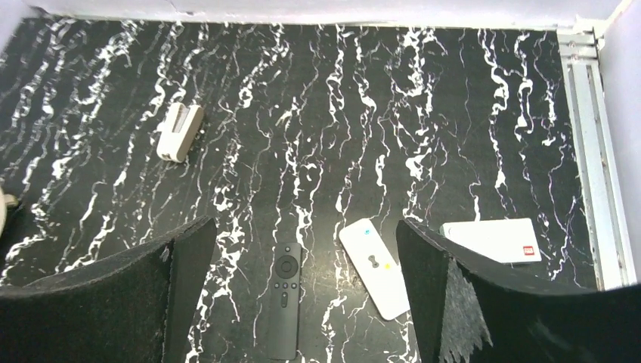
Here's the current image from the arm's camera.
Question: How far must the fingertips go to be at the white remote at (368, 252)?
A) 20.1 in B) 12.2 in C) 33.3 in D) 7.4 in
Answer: B

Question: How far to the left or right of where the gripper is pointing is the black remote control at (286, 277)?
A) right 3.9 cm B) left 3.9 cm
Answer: B

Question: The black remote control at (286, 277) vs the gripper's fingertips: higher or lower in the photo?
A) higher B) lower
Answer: B

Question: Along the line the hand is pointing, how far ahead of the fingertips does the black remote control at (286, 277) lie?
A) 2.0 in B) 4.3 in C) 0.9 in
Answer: B

